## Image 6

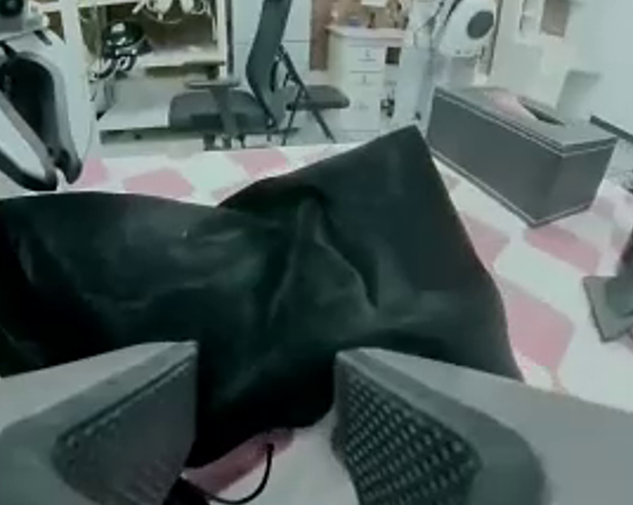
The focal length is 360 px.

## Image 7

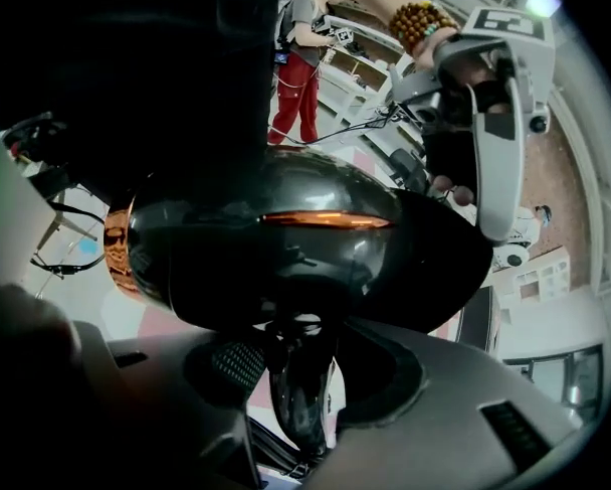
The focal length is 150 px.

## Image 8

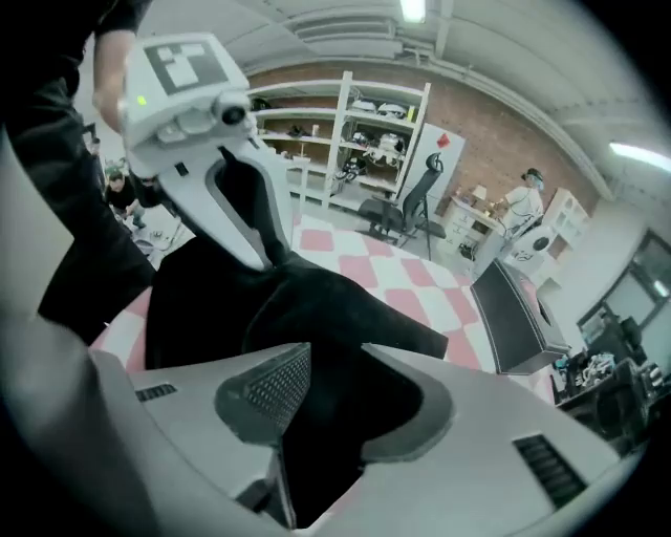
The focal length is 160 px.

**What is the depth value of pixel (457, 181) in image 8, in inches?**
Pixel (457, 181) in image 8 lies at roughly 78.4 inches from the camera.

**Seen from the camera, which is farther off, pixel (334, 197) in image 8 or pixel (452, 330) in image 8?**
For pixel (334, 197) in image 8 versus pixel (452, 330) in image 8, the deeper object is pixel (334, 197) in image 8.

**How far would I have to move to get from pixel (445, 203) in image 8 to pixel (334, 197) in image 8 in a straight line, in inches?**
The vector from pixel (445, 203) in image 8 to pixel (334, 197) in image 8 has a length of 73.3 inches.

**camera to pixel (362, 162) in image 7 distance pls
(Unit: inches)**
The scene depth at pixel (362, 162) in image 7 is 13.5 inches.

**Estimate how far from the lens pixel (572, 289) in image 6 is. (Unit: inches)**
Relative to the camera, pixel (572, 289) in image 6 sits at a depth of 11.7 inches.

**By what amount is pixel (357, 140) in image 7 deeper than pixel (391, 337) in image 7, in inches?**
Relative to pixel (391, 337) in image 7, pixel (357, 140) in image 7 is further back by 74.9 inches.

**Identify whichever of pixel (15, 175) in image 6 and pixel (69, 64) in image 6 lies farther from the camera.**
Between pixel (69, 64) in image 6 and pixel (15, 175) in image 6, the one that lies farther from the camera is pixel (69, 64) in image 6.

